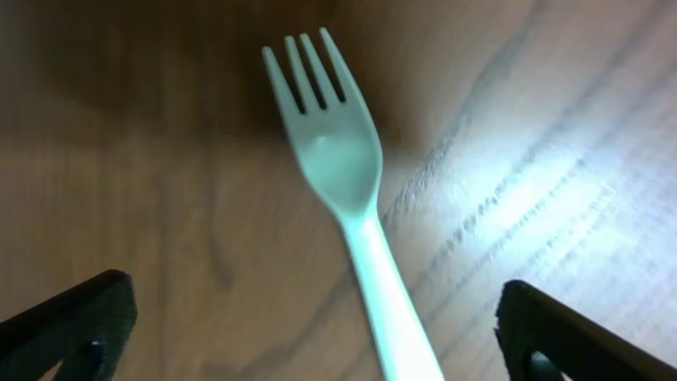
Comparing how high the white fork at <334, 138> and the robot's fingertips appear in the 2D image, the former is higher.
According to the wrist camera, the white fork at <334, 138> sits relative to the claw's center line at 26 millimetres up.
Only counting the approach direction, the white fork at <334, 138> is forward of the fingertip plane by 43 millimetres.
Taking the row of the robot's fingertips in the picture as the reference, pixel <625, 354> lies below it.
